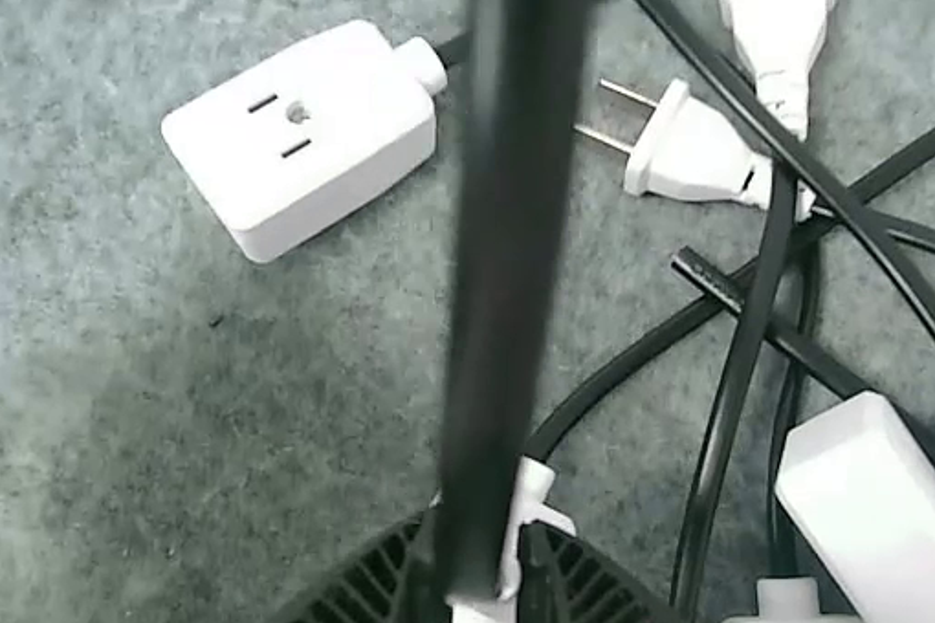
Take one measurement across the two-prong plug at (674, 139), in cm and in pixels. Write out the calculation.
Physical span ~ 2.4 cm
Edges: (669, 198), (680, 79)
Span in the image = sqrt((680 - 669)**2 + (198 - 79)**2) = 120 px
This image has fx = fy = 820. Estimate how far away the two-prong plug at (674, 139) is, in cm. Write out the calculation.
Depth = focal length * physical span / span in the image = 820 * 2.4 / 120 = 16.4 cm
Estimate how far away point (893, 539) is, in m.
0.140
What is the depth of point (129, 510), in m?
0.175
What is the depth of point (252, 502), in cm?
17.5
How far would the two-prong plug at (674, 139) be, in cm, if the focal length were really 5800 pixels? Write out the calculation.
Depth = focal length * physical span / span in the image = 5800 * 2.4 / 120 = 116.0 cm
